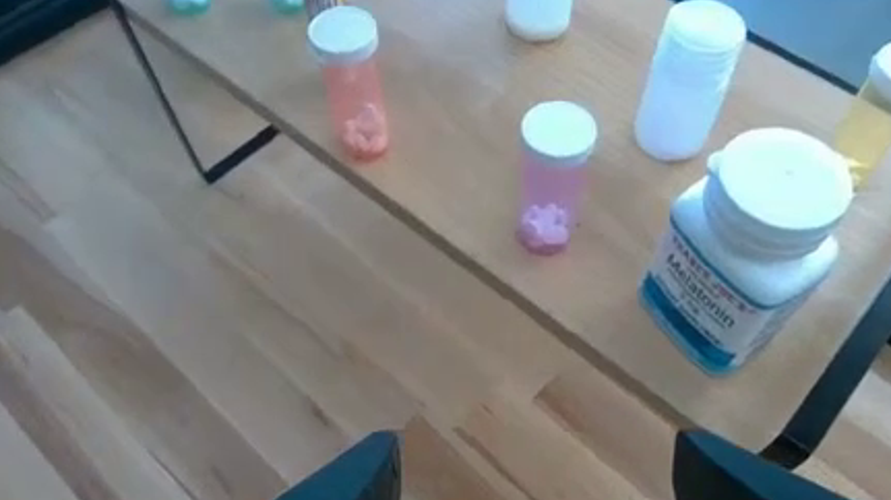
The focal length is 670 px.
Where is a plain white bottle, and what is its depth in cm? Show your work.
Location: (689, 77)
Opposite edges: (650, 68), (727, 93)
Size in the image = sqrt((727 - 650)**2 + (93 - 68)**2) = 81 px
Actual size ~ 3.3 cm
Depth = focal length * actual size / size in the image = 670 * 3.3 / 81 = 27.3 cm
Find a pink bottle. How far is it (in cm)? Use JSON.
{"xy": [552, 172], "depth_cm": 23.5}
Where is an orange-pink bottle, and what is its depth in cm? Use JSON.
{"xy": [346, 77], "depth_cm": 26.4}
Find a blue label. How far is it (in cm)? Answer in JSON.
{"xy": [716, 306], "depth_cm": 22.4}
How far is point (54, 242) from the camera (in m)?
0.459
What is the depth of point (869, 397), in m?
0.414
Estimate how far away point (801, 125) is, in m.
0.321
